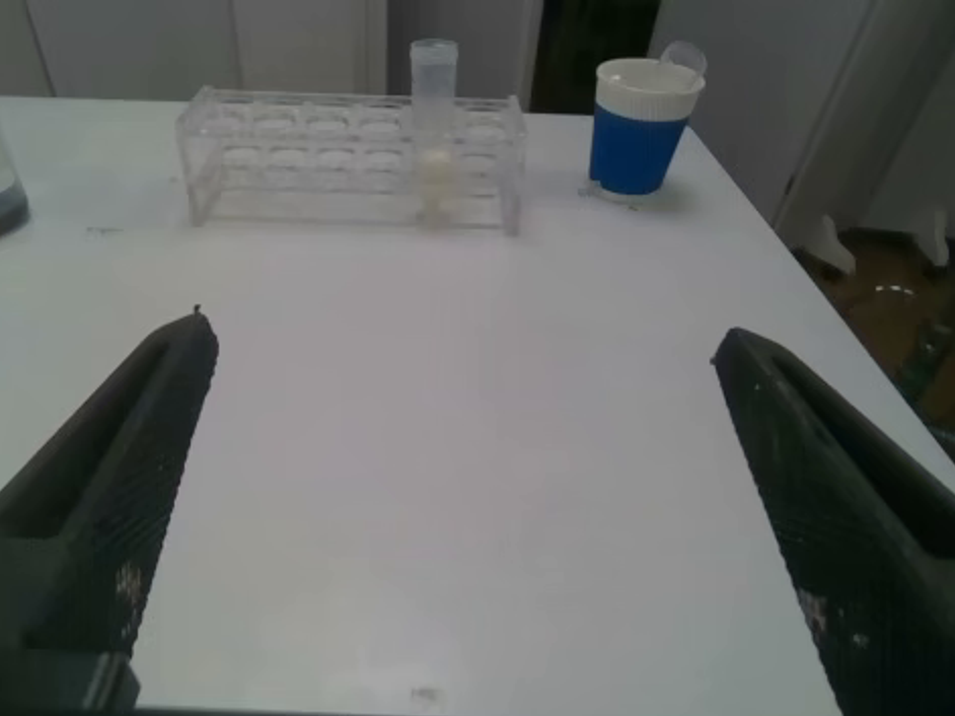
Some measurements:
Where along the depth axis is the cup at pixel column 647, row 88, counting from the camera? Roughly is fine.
It's roughly 0.50 meters from the lens.
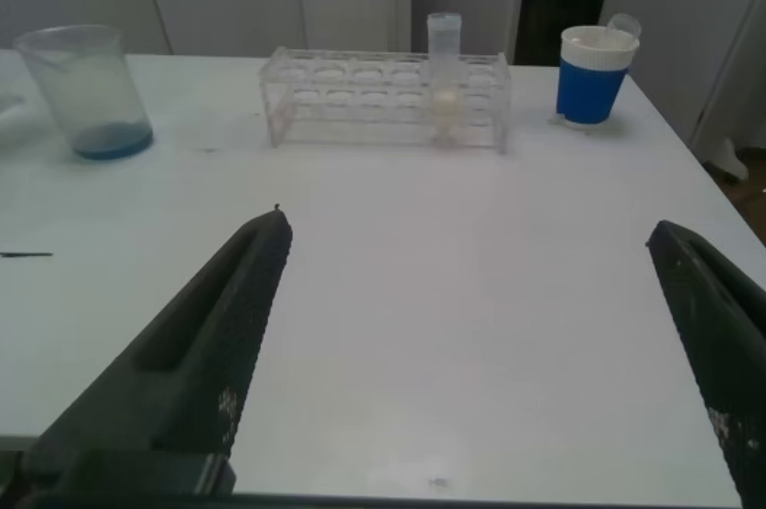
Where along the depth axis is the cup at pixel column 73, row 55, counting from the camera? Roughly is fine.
It's roughly 0.39 meters from the lens.
